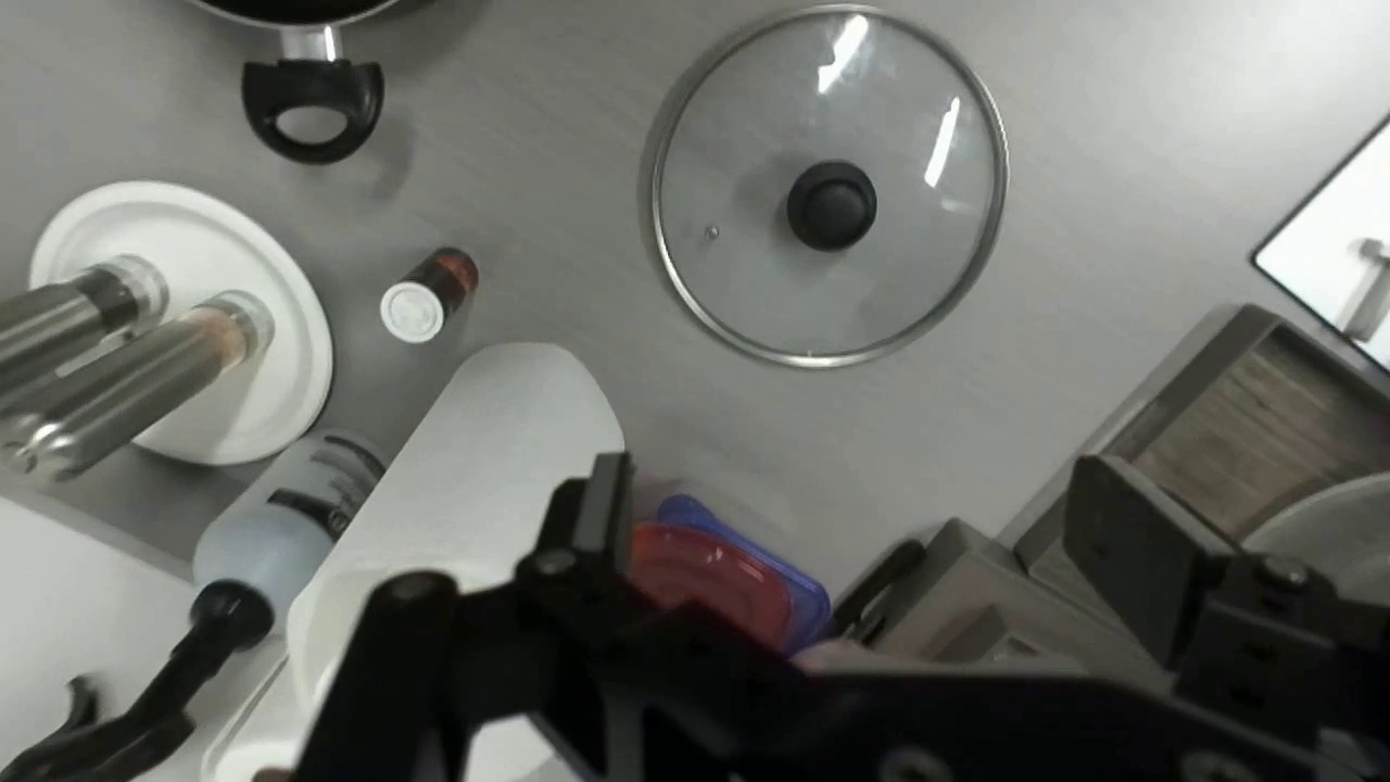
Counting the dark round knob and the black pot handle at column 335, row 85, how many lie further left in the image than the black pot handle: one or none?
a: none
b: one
a
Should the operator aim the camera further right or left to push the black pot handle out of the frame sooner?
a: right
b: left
a
